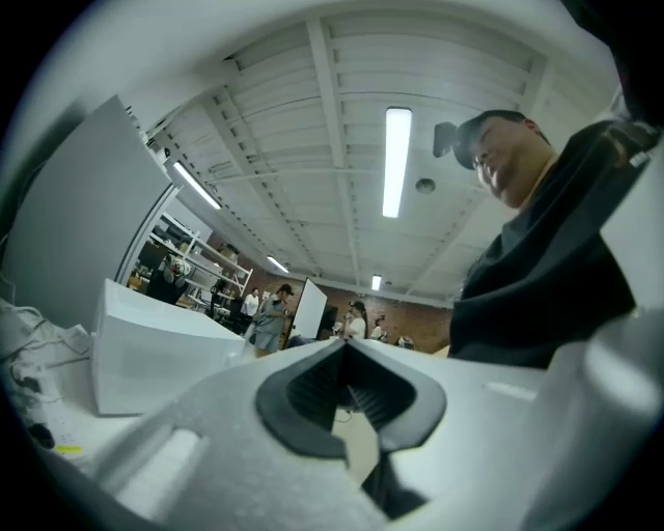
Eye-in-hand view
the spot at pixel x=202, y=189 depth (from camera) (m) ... 2.04
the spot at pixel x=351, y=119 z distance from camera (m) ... 1.22
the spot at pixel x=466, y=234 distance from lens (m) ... 2.10
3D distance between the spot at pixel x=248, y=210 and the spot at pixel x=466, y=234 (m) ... 4.15
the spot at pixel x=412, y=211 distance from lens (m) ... 2.10
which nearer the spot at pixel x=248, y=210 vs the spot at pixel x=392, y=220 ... spot at pixel x=392, y=220
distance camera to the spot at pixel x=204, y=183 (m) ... 2.42
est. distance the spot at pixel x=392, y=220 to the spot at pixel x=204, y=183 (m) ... 3.69
